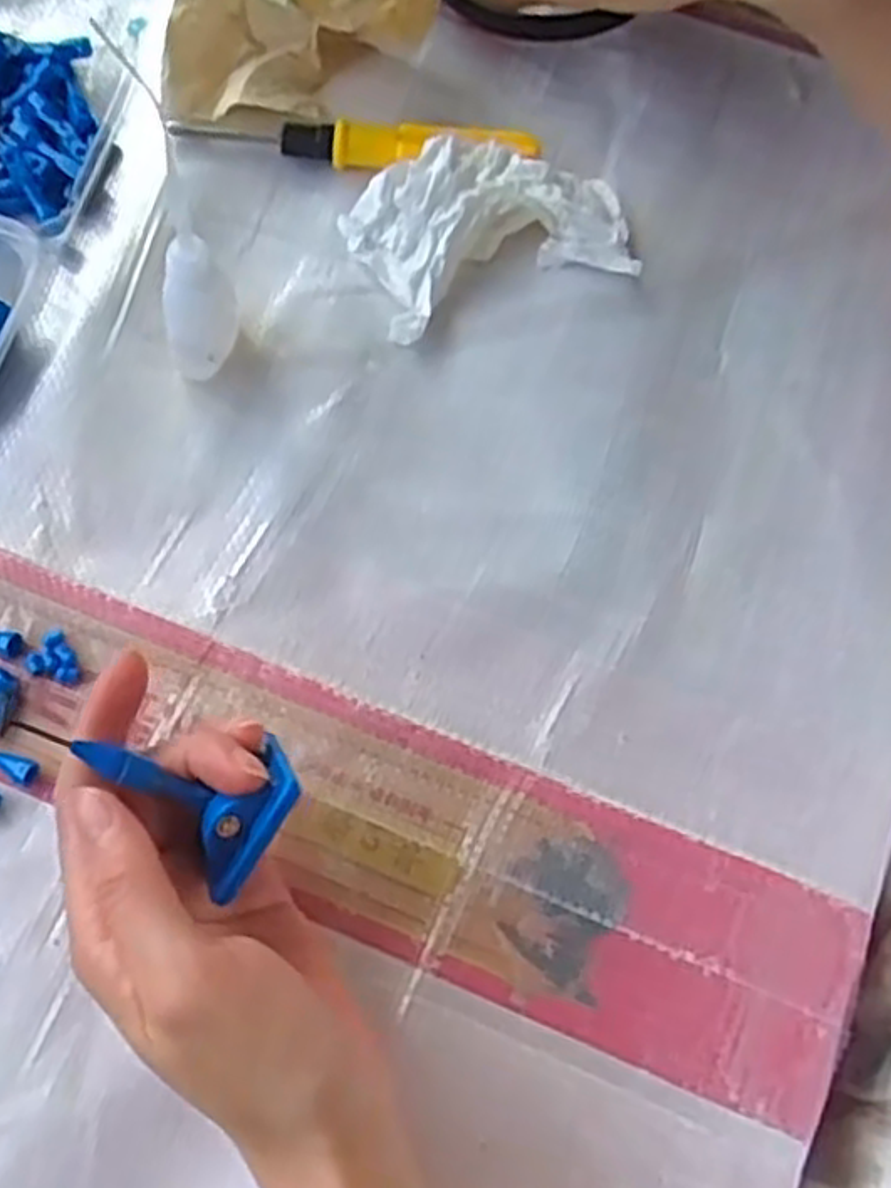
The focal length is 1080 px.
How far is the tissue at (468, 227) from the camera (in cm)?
41.2
